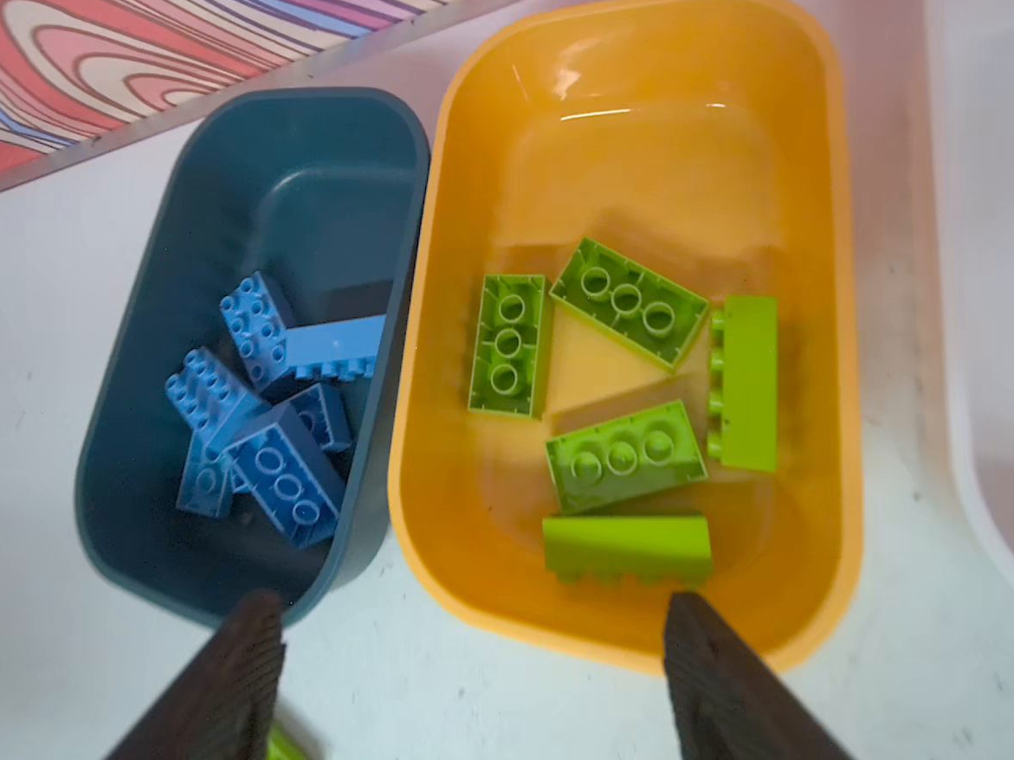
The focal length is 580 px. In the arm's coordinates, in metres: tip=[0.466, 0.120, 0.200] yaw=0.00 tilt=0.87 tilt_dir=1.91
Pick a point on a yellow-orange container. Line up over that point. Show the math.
Yellow-orange container: pixel (644, 120)
Spot straight below the gripper: (599, 557)
Offset right in the image ≈ 0.037 m
Offset up in the image ≈ 0.197 m
Image right, in the arm's axes = (cos(yaw), sin(yaw)) = (cos(0.00), sin(0.00)) = (1.000, 0.000)
Image up, in the arm's axes = (-sin(yaw), cos(yaw)) = (0.000, 1.000)
Move = offset right · image right + offset up · image up = 0.037 · (1.000, 0.000) + 0.197 · (0.000, 1.000) = (0.037, 0.197) m
Target = tip + move = (0.466, 0.120) + (0.037, 0.197) = (0.503, 0.317) m
Distance to move = √(0.037² + 0.197²) = 0.200 m
Lined up before moving (within 0.02 m)? 0.200 ≥ 0.02, so no
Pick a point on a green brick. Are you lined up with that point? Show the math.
Green brick: pixel (610, 290)
Spot straight below the gripper: (599, 557)
Offset right in the image ≈ 0.013 m
Offset up in the image ≈ 0.107 m
Image right, in the arm's axes = (cos(yaw), sin(yaw)) = (cos(0.00), sin(0.00)) = (1.000, 0.000)
Image up, in the arm's axes = (-sin(yaw), cos(yaw)) = (0.000, 1.000)
Move = offset right · image right + offset up · image up = 0.013 · (1.000, 0.000) + 0.107 · (0.000, 1.000) = (0.013, 0.107) m
Target = tip + move = (0.466, 0.120) + (0.013, 0.107) = (0.479, 0.227) m
Distance to move = √(0.013² + 0.107²) = 0.108 m
Lined up (within 0.02 m)? 0.108 ≥ 0.02, so no
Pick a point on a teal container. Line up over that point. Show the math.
Teal container: pixel (298, 185)
Spot straight below the gripper: (599, 557)
Offset right in the image ≈ -0.179 m
Offset up in the image ≈ 0.205 m
Image right, in the arm's axes = (cos(yaw), sin(yaw)) = (cos(0.00), sin(0.00)) = (1.000, 0.000)
Image up, in the arm's axes = (-sin(yaw), cos(yaw)) = (0.000, 1.000)
Move = offset right · image right + offset up · image up = -0.179 · (1.000, 0.000) + 0.205 · (0.000, 1.000) = (-0.179, 0.205) m
Target = tip + move = (0.466, 0.120) + (-0.179, 0.205) = (0.287, 0.325) m
Distance to move = √((-0.179)² + 0.205²) = 0.272 m
Lined up before moving (within 0.02 m)? 0.272 ≥ 0.02, so no
